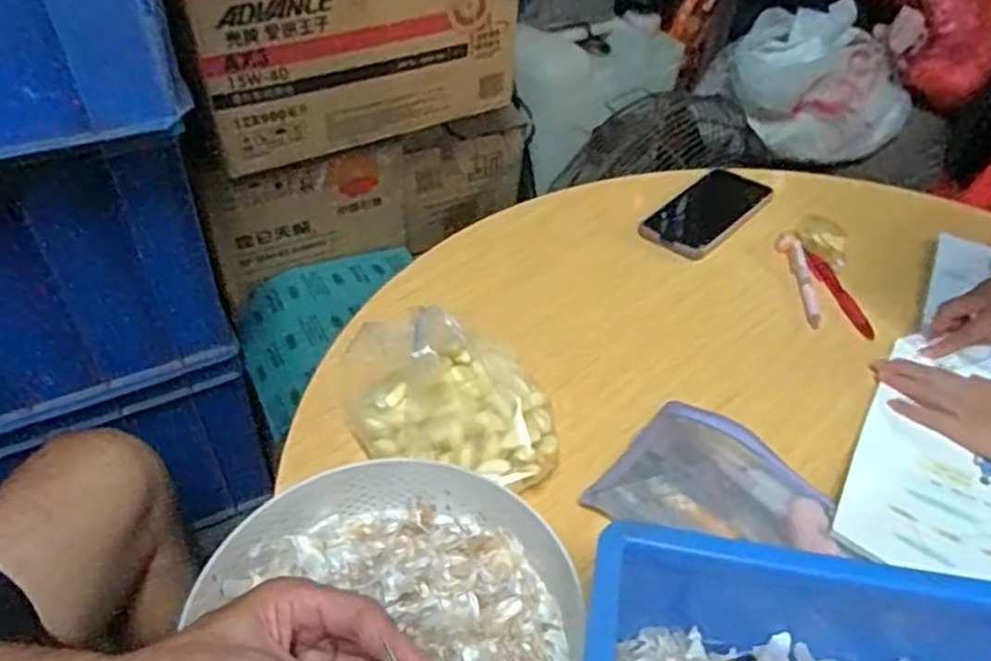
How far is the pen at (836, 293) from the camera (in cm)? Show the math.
Opposite edges: (806, 248), (872, 341)
Real size across the view ≈ 10.8 cm
Size in pixels = sqrt((872 - 806)^2 + (341 - 248)^2) = 114 px
Focal length ≈ 740 px
Depth = focal length * real size / size in pixels = 740 * 10.8 / 114 = 70.1 cm
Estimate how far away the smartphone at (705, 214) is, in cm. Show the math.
Opposite edges: (638, 231), (772, 188)
Real size across the view ≈ 15.1 cm
Size in pixels = sqrt((772 - 638)^2 + (231 - 188)^2) = 141 px
Depth = focal length * real size / size in pixels = 740 * 15.1 / 141 = 79.2 cm
